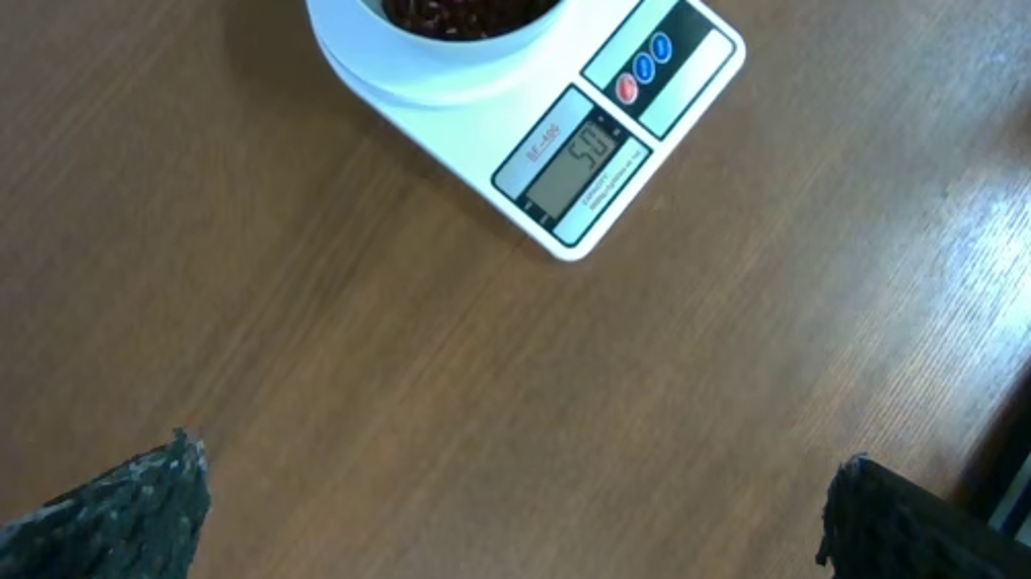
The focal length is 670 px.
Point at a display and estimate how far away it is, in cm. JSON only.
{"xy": [588, 150], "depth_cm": 34.3}
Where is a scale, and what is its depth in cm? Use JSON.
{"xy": [555, 122], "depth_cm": 34.3}
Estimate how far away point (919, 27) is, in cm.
36.6
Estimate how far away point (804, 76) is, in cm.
36.4
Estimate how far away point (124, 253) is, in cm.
36.3
